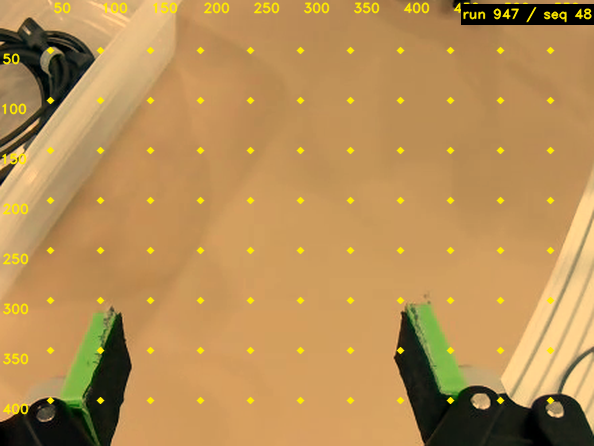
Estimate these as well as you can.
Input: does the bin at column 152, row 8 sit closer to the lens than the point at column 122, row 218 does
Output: Yes
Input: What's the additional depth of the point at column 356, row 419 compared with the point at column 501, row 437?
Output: About 0.26 meters.
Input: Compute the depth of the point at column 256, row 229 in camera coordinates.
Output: Roughly 0.37 meters.
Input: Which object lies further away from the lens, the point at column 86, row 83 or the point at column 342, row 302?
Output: Farther: the point at column 342, row 302
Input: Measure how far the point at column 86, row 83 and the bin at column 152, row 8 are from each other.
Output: Approximately 0.07 meters.
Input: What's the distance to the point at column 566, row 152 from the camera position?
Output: 0.42 meters from the camera.
